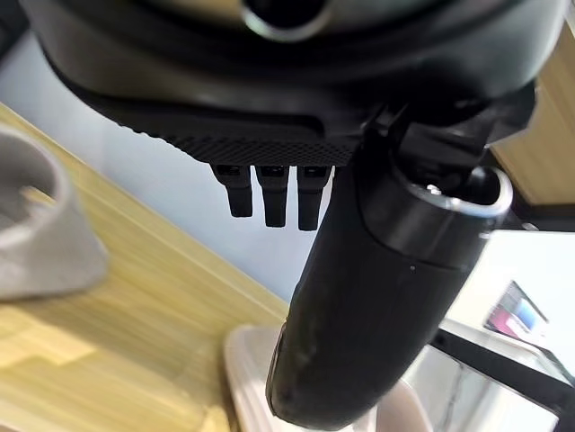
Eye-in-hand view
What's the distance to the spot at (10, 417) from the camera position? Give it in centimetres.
Approximately 9.9 cm.
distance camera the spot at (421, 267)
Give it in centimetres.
Roughly 6.2 cm.
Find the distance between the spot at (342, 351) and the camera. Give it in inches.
Its depth is about 3.2 in.
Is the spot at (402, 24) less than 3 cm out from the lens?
no
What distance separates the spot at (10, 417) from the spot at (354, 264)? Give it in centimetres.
I'd say 14.0 cm.
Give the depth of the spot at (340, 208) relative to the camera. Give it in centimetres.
I'd say 6.7 cm.
